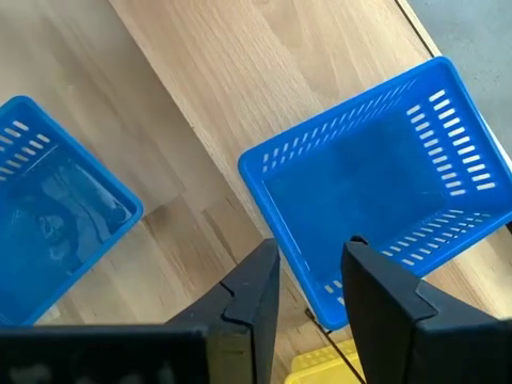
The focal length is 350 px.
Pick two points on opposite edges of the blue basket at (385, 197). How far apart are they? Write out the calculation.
True span ~ 11.5 cm
Edge pixels: (340, 103), (430, 272)
Span in pixels = sqrt((430 - 340)**2 + (272 - 103)**2) = 191 px
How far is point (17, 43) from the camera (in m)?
0.28
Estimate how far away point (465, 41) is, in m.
1.29
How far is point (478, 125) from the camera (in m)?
0.22
